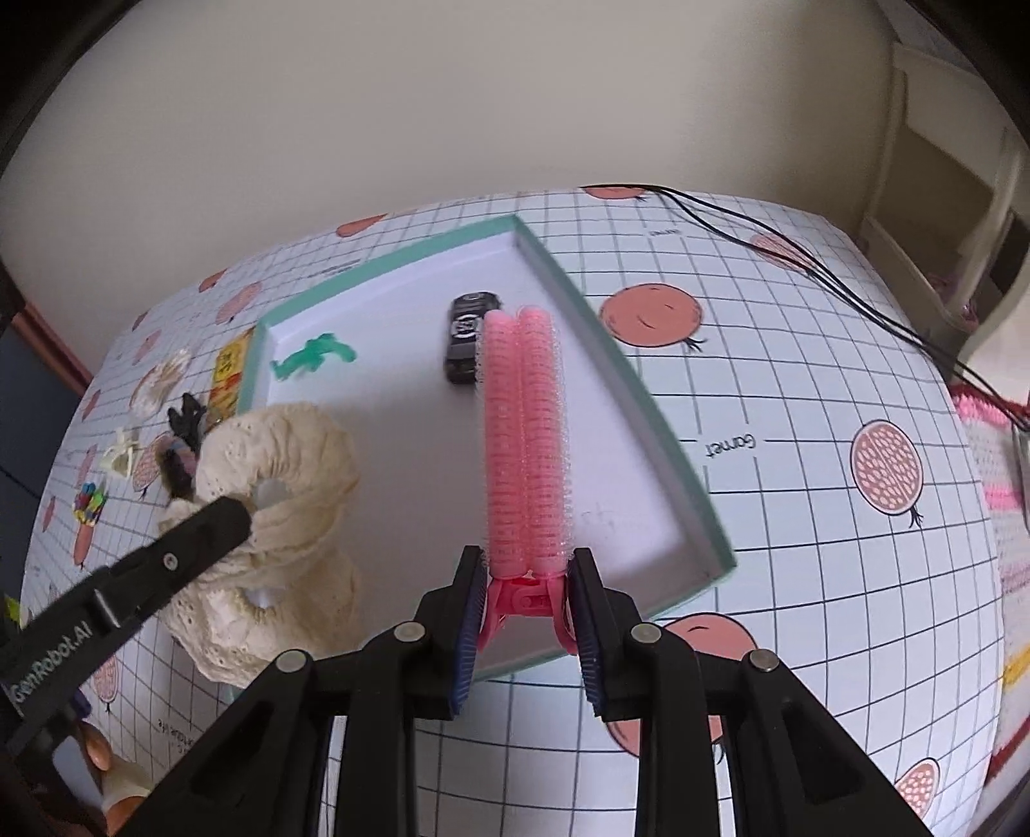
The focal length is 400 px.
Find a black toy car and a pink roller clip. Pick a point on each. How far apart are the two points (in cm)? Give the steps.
Black toy car: at (470, 306), depth ≈ 21.6 cm
Pink roller clip: at (523, 416), depth ≈ 11.2 cm
Difference across the image ≈ 8.0 cm
Depth difference = 21.6 - 11.2 = 10.4 cm
Total distance = sqrt(difference across the image^2 + depth difference^2) = sqrt(8.0^2 + 10.4^2) = 13.1 cm
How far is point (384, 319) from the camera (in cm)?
26.9
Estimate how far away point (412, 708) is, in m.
0.063
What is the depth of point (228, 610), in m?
0.108
